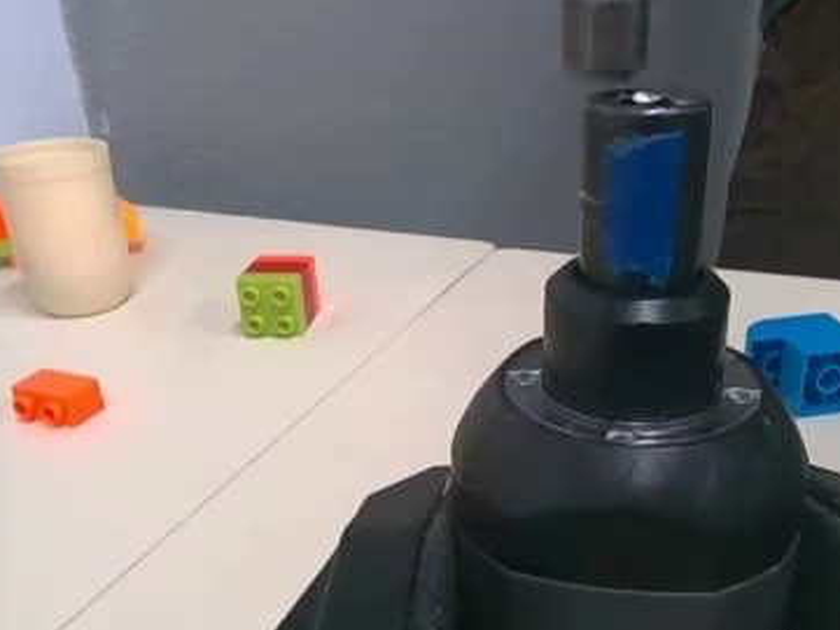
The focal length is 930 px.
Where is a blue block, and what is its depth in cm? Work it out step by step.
Position in the image: (831, 369)
Edge pixels: (820, 313), (832, 413)
Apparent size = sqrt((832 - 820)^2 + (413 - 313)^2) = 101 px
Physical size: about 4.5 cm
Distance from the camera = focal length * physical size / apparent size = 930 * 4.5 / 101 = 41.4 cm
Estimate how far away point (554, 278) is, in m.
0.083
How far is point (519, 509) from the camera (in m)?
0.079
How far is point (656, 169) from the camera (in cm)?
7.4
